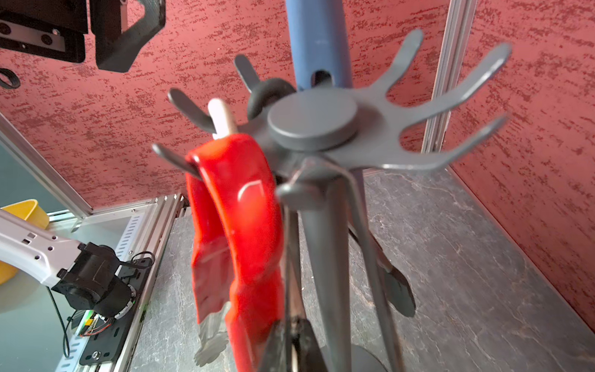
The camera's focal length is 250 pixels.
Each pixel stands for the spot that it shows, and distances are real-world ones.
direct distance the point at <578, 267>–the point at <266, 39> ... 0.63 m
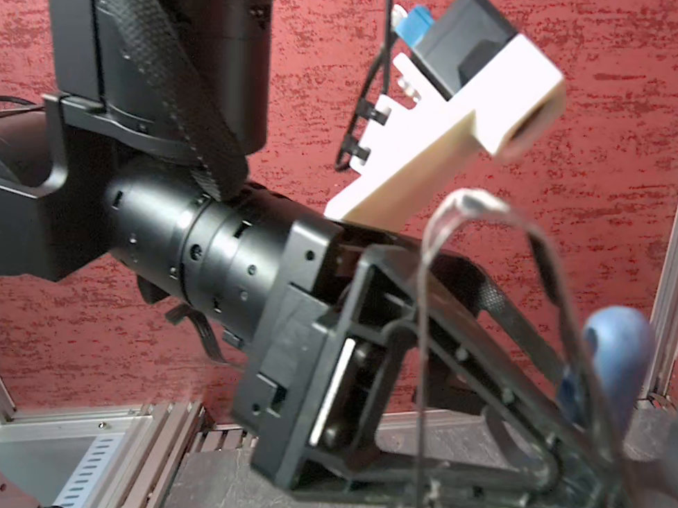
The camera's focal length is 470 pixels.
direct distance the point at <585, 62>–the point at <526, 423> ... 0.55 m
